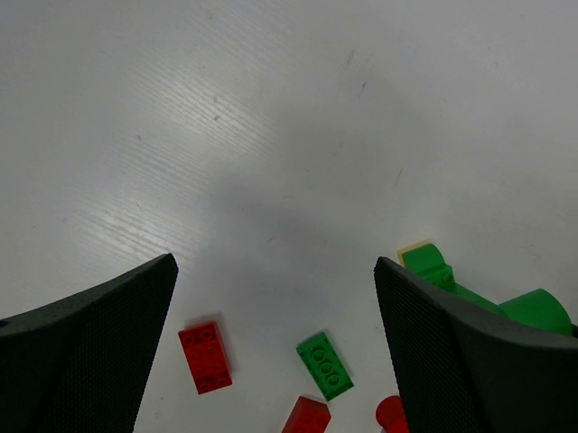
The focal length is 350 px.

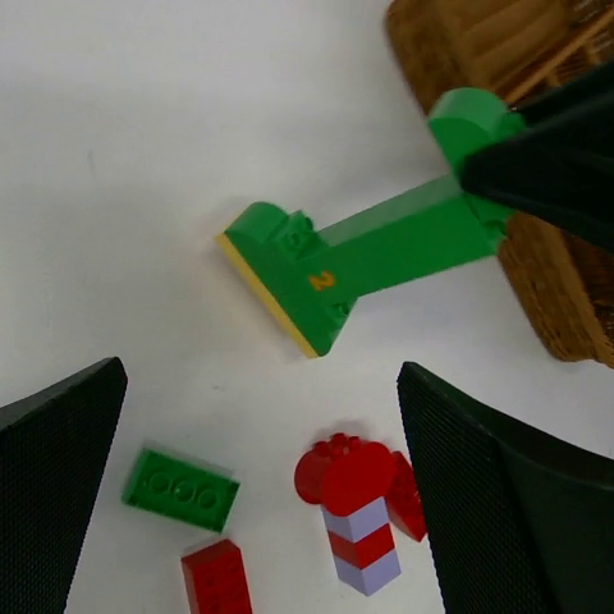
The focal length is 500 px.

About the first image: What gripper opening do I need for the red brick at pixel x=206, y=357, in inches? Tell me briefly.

1.3 inches

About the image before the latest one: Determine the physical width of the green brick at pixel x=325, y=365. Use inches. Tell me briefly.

1.2 inches or so.

